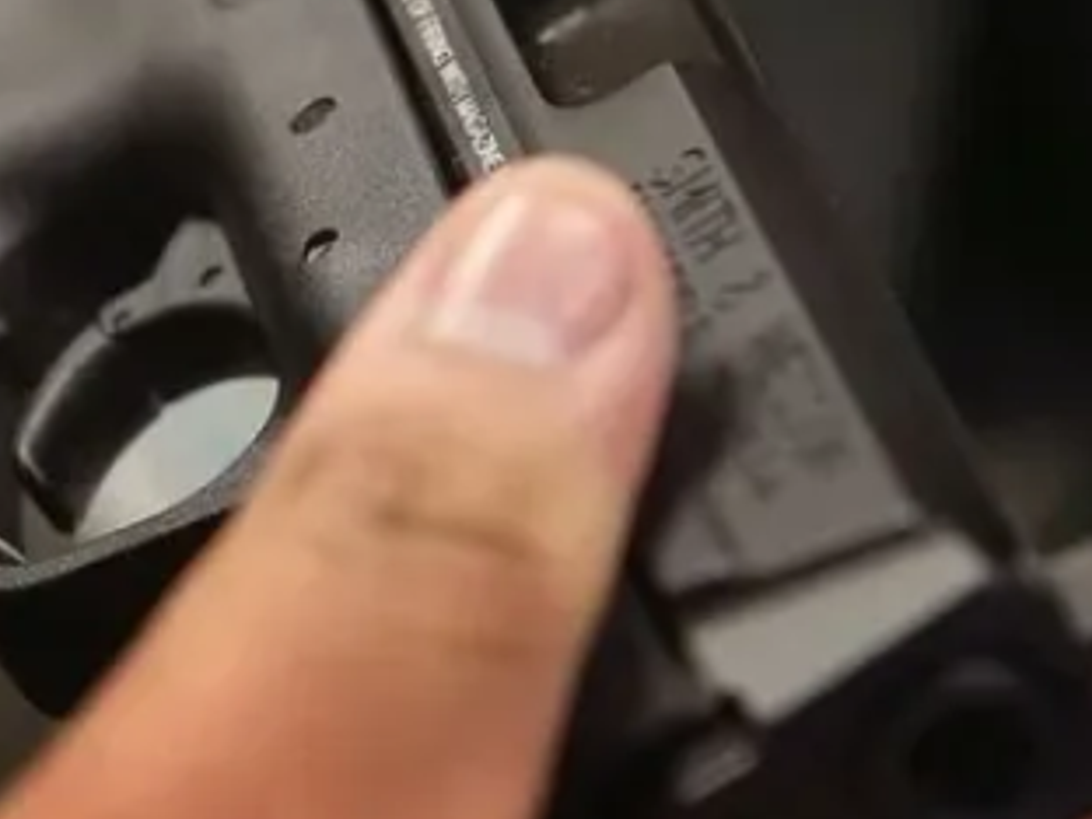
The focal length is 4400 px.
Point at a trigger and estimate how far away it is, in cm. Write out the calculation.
Position in the image: (134, 372)
Endpoints: (29, 495), (229, 250)
Size in pixels = √((229 − 29)² + (495 − 250)²) = 316 px
Actual size ≈ 2.9 cm
Distance from the camera = focal length × actual size / size in pixels = 4400 × 2.9 / 316 = 40.4 cm
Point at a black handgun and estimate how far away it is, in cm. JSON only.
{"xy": [145, 264], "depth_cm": 40.8}
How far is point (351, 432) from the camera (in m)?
0.319
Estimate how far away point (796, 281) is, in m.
0.338
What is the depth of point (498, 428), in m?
0.317
